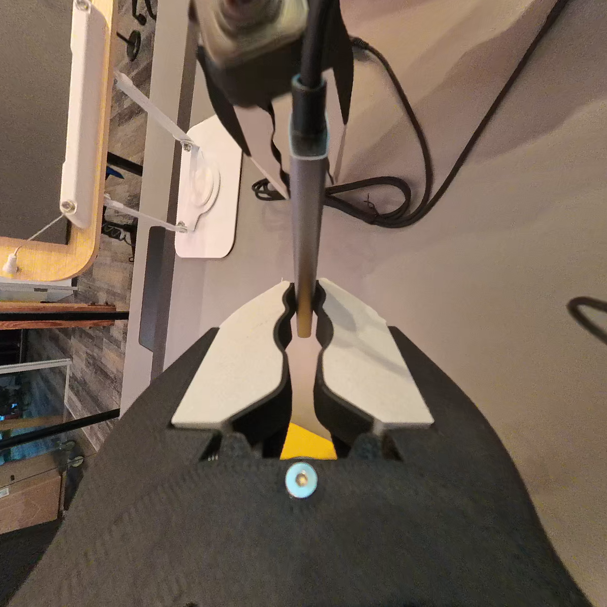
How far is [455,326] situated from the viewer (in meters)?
0.209

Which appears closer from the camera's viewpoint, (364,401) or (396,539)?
(396,539)

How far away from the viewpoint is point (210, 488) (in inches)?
1.88

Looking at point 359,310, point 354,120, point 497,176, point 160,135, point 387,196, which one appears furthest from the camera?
point 160,135

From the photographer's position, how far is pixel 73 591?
3.7cm

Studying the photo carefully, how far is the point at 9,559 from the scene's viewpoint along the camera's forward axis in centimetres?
68.5

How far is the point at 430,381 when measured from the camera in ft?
0.239

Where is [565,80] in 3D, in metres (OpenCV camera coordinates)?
(0.180, -0.153, 0.175)

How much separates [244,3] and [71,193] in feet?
0.871

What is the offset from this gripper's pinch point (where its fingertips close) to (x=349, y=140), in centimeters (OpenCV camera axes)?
(4.8, -16.2, 12.8)

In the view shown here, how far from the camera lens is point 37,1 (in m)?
0.247

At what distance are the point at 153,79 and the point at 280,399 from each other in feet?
2.509

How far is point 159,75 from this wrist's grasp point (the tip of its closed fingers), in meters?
0.675

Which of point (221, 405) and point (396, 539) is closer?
point (396, 539)

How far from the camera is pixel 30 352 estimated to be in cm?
477.6

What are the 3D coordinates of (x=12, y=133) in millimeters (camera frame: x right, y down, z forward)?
(-285, -167, 250)

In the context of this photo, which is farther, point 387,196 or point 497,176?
point 387,196

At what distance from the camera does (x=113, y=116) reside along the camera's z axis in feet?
8.611

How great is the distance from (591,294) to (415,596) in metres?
0.219

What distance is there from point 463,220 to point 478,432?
0.651 ft

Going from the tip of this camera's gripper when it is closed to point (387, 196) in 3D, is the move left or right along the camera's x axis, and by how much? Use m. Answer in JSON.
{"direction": "right", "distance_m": 0.081}

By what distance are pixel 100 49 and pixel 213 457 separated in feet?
1.303

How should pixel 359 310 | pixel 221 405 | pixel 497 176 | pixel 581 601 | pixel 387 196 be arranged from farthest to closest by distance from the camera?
pixel 387 196 > pixel 497 176 > pixel 359 310 > pixel 221 405 > pixel 581 601

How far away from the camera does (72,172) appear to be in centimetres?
24.7

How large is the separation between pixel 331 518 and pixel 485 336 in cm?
20.6

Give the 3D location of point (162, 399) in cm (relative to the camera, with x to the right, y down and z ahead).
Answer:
(-3.8, 2.6, 6.8)

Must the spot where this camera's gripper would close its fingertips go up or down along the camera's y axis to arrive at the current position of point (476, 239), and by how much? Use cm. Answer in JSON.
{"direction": "up", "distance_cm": 4.1}
